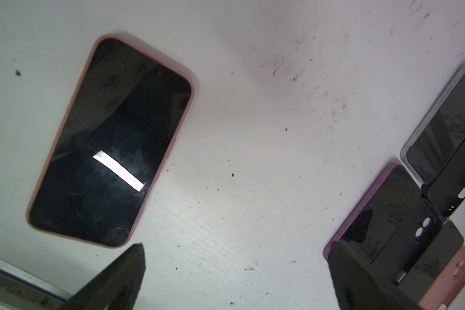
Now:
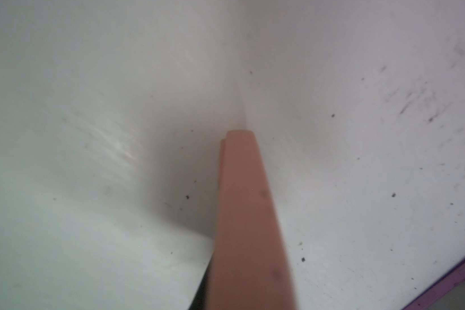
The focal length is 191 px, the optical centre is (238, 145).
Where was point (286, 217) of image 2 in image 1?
[215, 138]
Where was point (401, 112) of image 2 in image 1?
[274, 73]
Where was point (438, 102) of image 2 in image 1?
[295, 69]
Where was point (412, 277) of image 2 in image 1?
[326, 207]
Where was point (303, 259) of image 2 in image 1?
[233, 175]
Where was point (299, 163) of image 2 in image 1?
[217, 100]
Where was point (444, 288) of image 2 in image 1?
[354, 217]
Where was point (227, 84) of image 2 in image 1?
[170, 51]
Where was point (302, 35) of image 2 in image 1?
[206, 30]
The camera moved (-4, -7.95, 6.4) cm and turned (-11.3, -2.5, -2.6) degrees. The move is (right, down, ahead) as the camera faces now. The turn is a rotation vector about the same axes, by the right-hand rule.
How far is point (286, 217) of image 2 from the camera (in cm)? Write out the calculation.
In image 1: (215, 138)
Lens distortion: small
Corrected for the turn = (215, 138) rotated by (11.3, 2.5, 2.6) degrees = (224, 99)
Disparity in y = 99 - 217 = -118 px
Pixels from centre = 99 - 145 = -46 px
Depth = (focal length * move down - pixels from centre * move ahead) / disparity = (191 * (-7.95) - (-46) * 6.4) / (-118) = (-1518.45 - (-294.4)) / (-118) = -1224.05 / (-118) = 10.4 cm
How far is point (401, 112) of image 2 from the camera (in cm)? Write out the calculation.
In image 1: (274, 73)
Lens distortion: small, but non-square pixels can throw off triangulation
Depth by eye ≈ 9.9 cm
